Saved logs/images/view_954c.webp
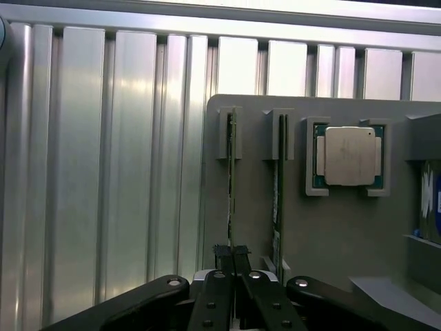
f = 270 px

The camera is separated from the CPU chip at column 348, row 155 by 20 cm.
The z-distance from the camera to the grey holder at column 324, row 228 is 21 cm.
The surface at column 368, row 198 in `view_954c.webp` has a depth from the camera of 21 cm.
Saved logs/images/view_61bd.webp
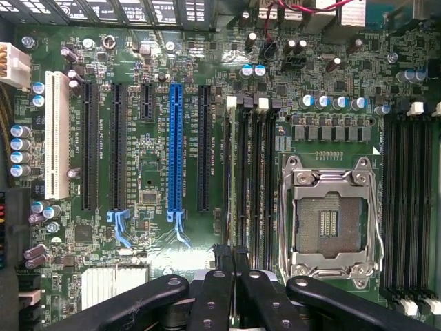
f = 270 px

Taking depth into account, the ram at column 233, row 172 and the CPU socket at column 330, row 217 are 8 cm apart.
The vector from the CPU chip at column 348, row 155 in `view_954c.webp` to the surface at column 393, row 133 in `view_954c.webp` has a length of 5 cm.
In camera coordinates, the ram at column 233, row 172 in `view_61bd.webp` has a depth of 20 cm.
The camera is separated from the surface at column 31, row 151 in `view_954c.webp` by 21 cm.
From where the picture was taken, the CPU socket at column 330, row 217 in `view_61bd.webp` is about 21 cm away.
